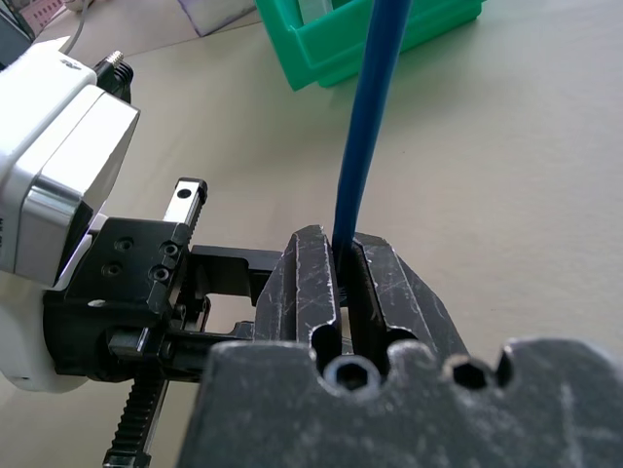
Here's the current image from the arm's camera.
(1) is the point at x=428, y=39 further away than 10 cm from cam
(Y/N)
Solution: Y
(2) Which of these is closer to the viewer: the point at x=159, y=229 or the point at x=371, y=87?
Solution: the point at x=371, y=87
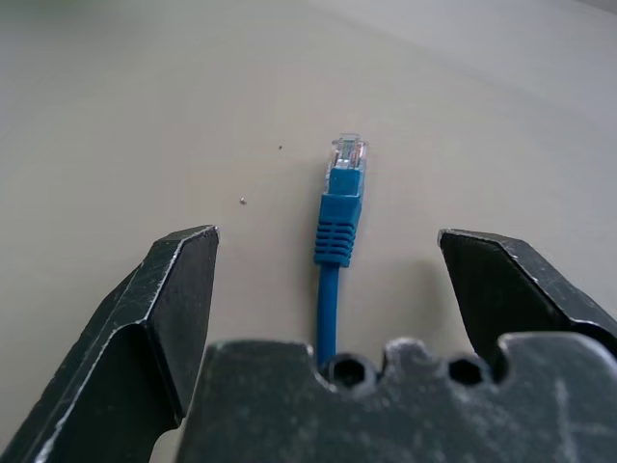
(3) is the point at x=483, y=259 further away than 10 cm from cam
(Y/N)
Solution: N
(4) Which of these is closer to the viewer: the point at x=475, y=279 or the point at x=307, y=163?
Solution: the point at x=475, y=279
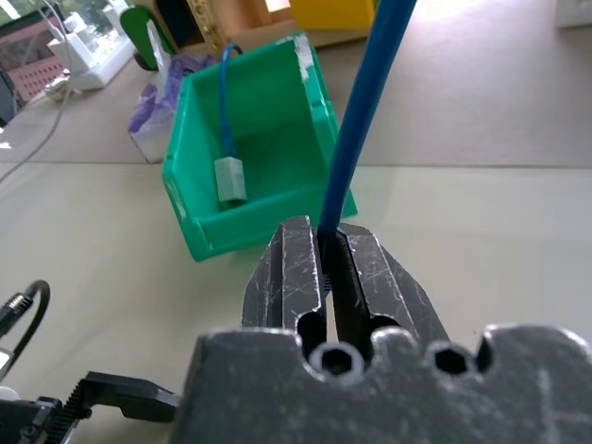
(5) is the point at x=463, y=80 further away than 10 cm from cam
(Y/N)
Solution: Y
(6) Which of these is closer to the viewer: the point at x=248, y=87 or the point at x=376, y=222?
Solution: the point at x=376, y=222
